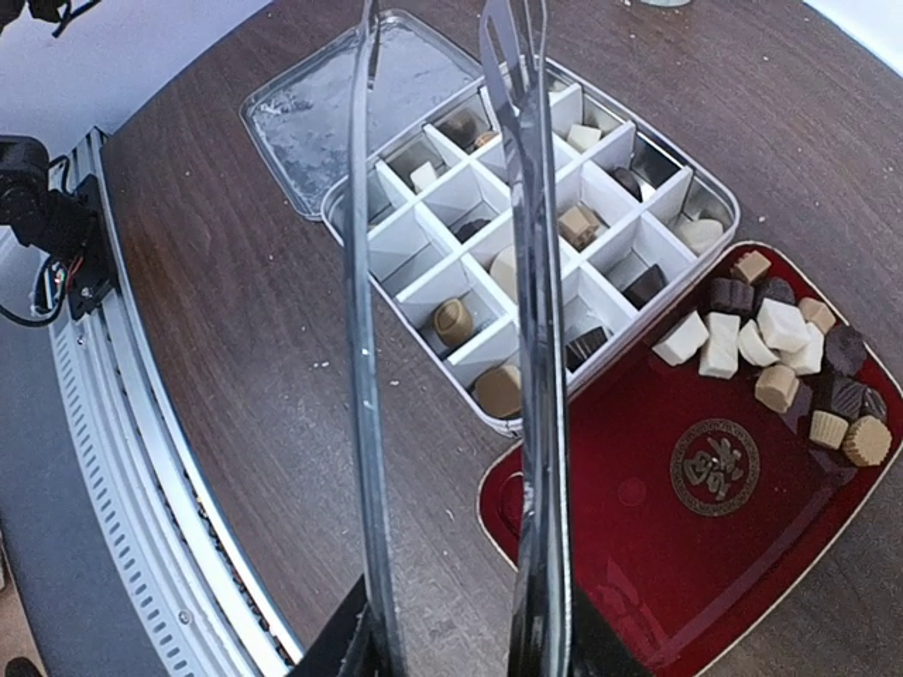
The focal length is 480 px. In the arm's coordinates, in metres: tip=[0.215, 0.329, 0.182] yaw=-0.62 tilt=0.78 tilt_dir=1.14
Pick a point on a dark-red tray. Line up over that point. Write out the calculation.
Dark-red tray: pixel (687, 553)
Spot straight below the gripper: (525, 535)
Offset right in the image ≈ 0.091 m
Offset up in the image ≈ -0.020 m
Image right, in the arm's axes = (cos(yaw), sin(yaw)) = (cos(-0.62), sin(-0.62)) = (0.814, -0.581)
Image up, in the arm's axes = (-sin(yaw), cos(yaw)) = (0.581, 0.814)
Move = offset right · image right + offset up · image up = 0.091 · (0.814, -0.581) + (-0.020) · (0.581, 0.814) = (0.062, -0.069) m
Goal = tip + move = (0.215, 0.329) + (0.062, -0.069) = (0.277, 0.260) m
Length of the move = √(0.062² + (-0.069)²) = 0.093 m
Lined up before moving (within 0.02 m)? 0.093 ≥ 0.02, so no
